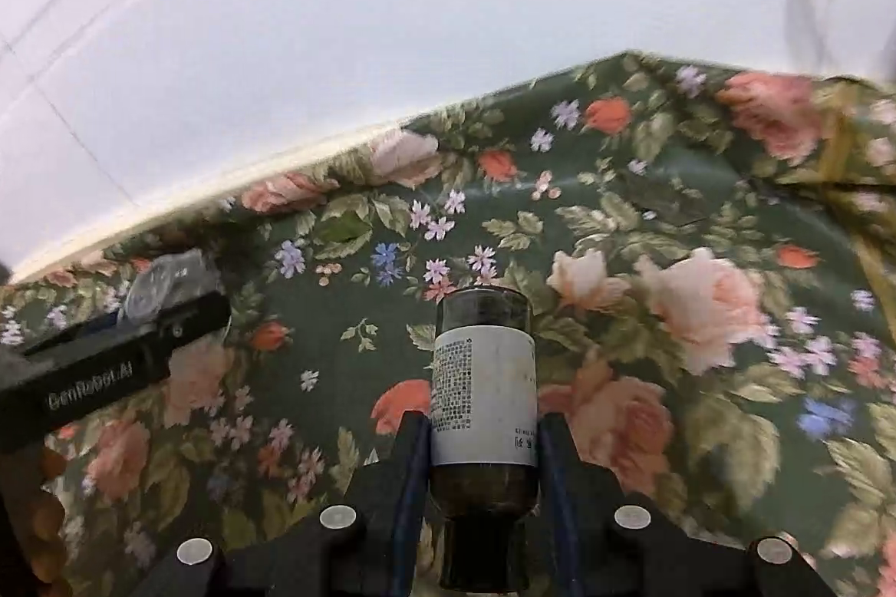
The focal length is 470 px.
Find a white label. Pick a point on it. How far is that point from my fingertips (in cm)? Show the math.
Where the fingertips would meet: at (481, 441), depth ≈ 12.9 cm
White label: at (484, 377), depth ≈ 11.0 cm
Forward = object depth − fingertip depth = 11.0 − 12.9 = -1.9 cm
Right of the fingertips ≈ 0.1 cm
Down from the fingertips ≈ -2.1 cm
Straight-line distance = √(forward² + right² + down²) = √((-1.9)² + 0.1² + (-2.1)²) = 2.8 cm
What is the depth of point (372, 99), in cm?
25.5
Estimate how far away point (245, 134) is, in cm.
26.7
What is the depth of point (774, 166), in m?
0.190
